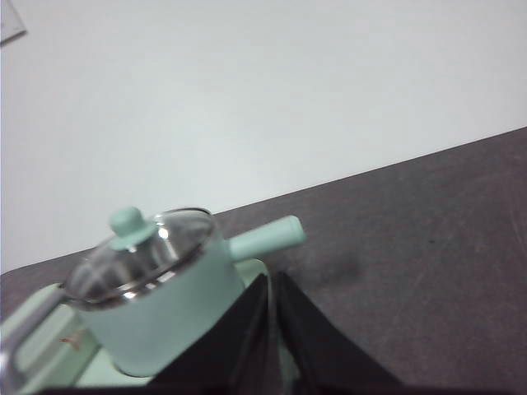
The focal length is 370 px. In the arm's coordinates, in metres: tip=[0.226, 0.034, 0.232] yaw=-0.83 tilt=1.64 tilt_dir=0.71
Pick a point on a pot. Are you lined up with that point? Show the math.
Pot: at (160, 317)
Going straight down, the gripper lands: below the picture
Error right in the picture ~ -0.136 m
Error up in the picture ~ 0.167 m
Picture right, in the arm's axes = (cos(yaw), sin(yaw)) = (cos(-0.83), sin(-0.83)) = (0.675, -0.738)
Picture up, in the arm's axes = (-sin(yaw), cos(yaw)) = (0.738, 0.675)
Move = error right * picture right + error up * picture up = -0.136 * (0.675, -0.738) + 0.167 * (0.738, 0.675) = (0.031, 0.213) m
Target = tip + move = (0.226, 0.034) + (0.031, 0.213) = (0.257, 0.247) m
Length of the move = sqrt(0.031**2 + 0.213**2) = 0.215 m
Lined up (within 0.02 m)? 0.215 >= 0.02, so no
